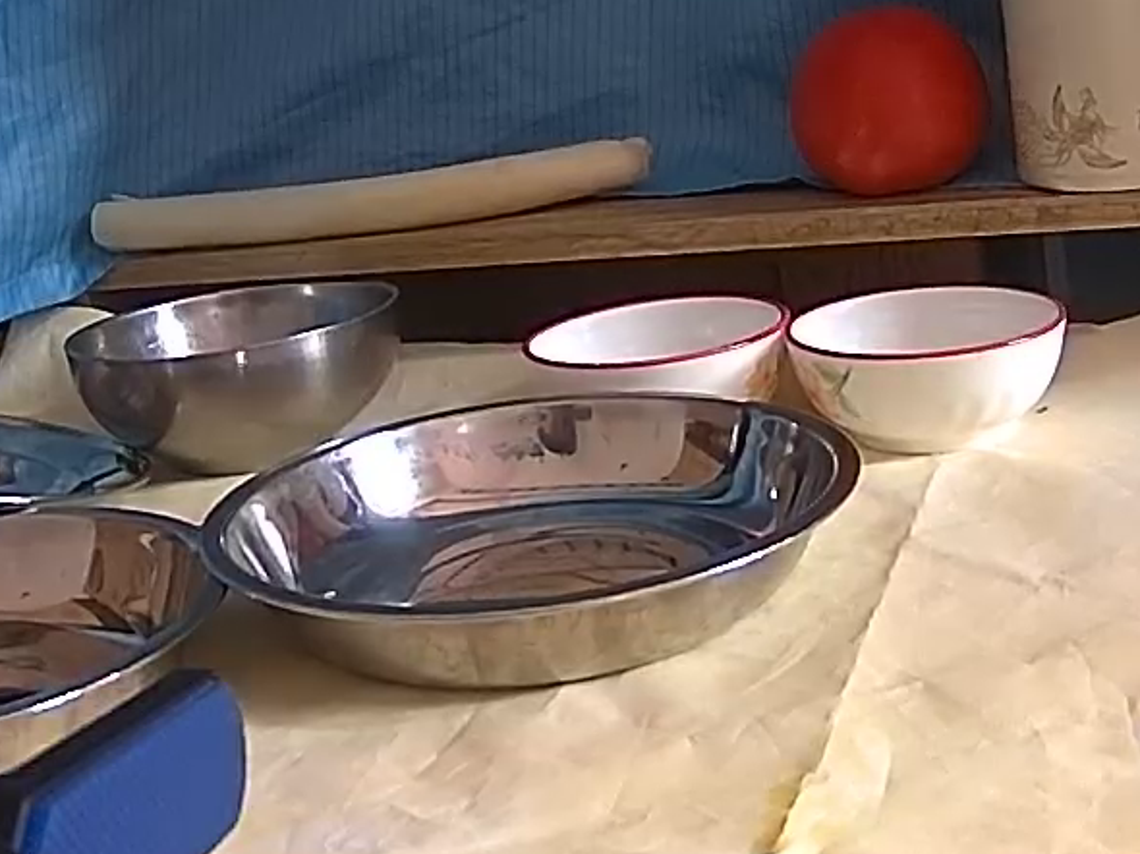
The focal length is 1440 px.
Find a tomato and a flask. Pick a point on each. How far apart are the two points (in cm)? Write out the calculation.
Tomato: pixel (889, 101), depth ≈ 48.5 cm
Flask: pixel (1096, 33), depth ≈ 44.8 cm
Difference across the image ≈ 6.7 cm
Depth difference = 48.5 - 44.8 = 3.7 cm
Straight-line distance = √(difference across the image² + depth difference²) = √(6.7² + 3.7²) = 7.7 cm
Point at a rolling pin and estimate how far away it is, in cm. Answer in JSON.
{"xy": [377, 192], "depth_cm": 54.0}
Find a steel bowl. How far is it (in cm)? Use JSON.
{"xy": [236, 366], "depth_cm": 45.2}
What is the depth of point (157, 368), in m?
0.453
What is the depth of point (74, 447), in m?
0.481
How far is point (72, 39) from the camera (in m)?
0.552
